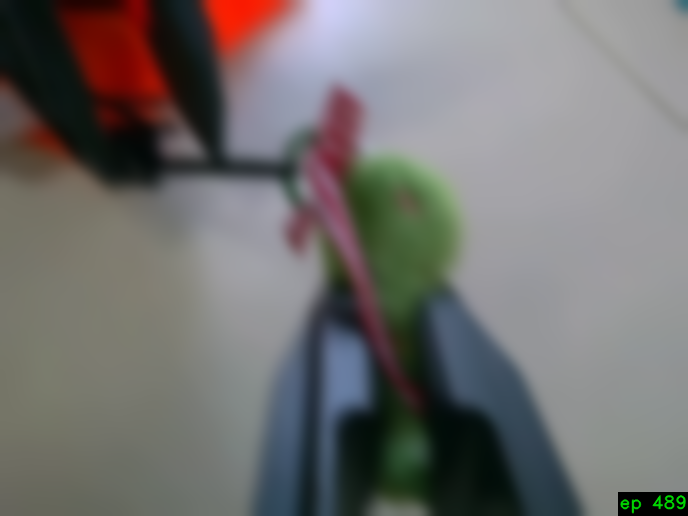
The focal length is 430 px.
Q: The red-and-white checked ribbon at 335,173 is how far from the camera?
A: 8.4 cm from the camera.
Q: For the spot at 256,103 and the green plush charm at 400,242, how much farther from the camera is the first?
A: Estimated 11.2 cm.
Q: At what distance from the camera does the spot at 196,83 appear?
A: That's 12.9 cm.
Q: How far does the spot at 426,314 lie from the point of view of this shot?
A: Maybe 7.4 cm.
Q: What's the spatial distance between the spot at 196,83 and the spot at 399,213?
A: 8.7 cm or so.
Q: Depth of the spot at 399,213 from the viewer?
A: Depth: 7.7 cm.
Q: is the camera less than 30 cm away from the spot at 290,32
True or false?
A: True.
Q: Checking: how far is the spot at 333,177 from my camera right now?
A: The spot at 333,177 sits about 8.2 cm away.
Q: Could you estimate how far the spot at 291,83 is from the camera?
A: Estimated at 19.9 cm.
